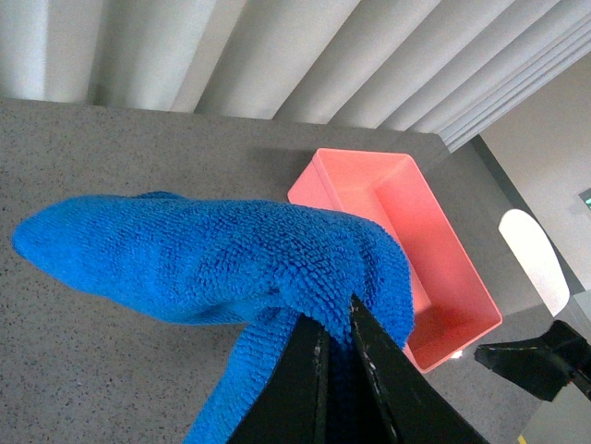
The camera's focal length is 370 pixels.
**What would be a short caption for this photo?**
Gripper with a blue cloth near a red bin

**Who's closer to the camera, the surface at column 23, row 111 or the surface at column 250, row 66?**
Closer: the surface at column 23, row 111

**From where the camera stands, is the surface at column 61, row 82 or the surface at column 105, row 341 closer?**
The surface at column 105, row 341 is closer.

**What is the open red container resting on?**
It is resting on a dark grey speckled surface.

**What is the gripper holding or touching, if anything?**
The gripper appears to be holding a blue cloth.

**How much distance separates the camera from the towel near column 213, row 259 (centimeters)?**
Looks like 10.7cm.

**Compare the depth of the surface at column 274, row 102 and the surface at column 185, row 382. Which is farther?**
The surface at column 274, row 102 is more distant.

